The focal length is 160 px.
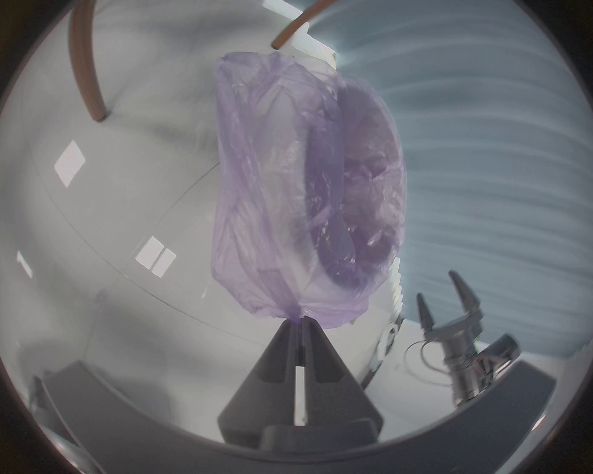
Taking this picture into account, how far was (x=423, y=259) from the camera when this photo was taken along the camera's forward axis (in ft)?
2.680

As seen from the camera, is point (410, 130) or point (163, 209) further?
point (410, 130)

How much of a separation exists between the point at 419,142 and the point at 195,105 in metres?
0.692

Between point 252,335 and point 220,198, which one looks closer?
point 220,198

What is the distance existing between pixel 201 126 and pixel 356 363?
5.316 feet

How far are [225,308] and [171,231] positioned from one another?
19.2 cm

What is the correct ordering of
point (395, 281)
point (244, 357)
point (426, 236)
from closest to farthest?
point (244, 357)
point (426, 236)
point (395, 281)

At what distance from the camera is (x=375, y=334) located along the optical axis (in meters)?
1.169

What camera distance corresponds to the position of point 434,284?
34.32 inches

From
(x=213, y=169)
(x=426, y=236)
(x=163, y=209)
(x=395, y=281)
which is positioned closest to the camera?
(x=163, y=209)

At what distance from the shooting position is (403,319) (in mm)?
1661

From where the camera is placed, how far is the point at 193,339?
267mm

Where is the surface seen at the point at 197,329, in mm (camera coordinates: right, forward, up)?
(-207, 273, -192)

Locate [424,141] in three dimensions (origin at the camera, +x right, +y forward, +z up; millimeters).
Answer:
(467, 433, 351)

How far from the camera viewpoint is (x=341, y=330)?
700 millimetres

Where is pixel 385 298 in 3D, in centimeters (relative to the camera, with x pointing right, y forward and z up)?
(68.2, 108.9, -46.7)

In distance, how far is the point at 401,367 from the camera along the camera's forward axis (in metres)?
1.296

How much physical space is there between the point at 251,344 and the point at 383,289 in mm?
968

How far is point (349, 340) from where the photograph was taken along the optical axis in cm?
80.0

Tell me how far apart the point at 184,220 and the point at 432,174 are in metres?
0.737

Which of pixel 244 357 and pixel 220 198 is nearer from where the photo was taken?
pixel 220 198

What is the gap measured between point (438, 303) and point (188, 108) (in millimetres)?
1723

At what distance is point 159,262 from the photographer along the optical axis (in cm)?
22.0
